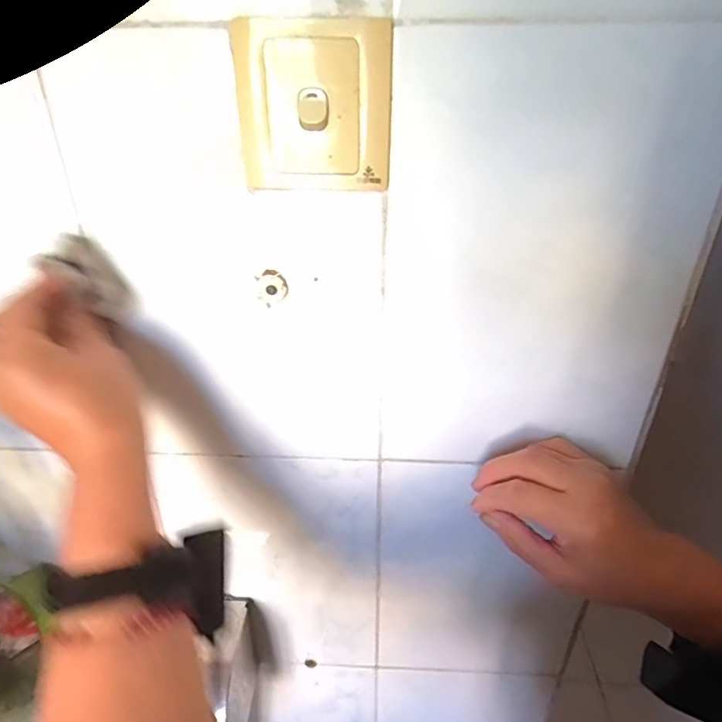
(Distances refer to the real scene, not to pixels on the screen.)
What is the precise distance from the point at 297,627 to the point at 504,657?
227 mm

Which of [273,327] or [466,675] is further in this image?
[466,675]

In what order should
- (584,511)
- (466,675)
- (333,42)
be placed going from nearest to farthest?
(333,42), (584,511), (466,675)

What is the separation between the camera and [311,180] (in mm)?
305

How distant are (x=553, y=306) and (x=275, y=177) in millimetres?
201

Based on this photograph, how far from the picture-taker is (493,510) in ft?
1.153

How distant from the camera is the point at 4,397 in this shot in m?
0.291

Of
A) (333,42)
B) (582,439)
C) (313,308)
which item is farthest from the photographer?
(582,439)

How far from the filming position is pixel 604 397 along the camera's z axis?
362mm

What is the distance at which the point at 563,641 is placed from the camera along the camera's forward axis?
1.740 ft

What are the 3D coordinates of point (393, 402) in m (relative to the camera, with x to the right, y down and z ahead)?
(0.026, 0.032, 0.391)

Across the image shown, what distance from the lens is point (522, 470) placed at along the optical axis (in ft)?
1.127

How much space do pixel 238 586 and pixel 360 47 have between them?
47.3 centimetres

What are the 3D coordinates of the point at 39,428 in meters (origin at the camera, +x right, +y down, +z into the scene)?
(-0.189, 0.039, 0.296)

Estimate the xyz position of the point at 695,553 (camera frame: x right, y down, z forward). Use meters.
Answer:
(0.221, 0.127, 0.329)

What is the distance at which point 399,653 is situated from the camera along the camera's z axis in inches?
21.64

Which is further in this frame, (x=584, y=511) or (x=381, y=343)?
(x=381, y=343)

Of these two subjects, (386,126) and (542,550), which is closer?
(386,126)

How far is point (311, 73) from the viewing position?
0.275 meters

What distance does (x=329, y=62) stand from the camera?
0.890 feet

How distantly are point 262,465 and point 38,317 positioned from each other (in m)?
0.199

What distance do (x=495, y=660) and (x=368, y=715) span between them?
0.588 feet

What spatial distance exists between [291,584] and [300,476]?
142mm
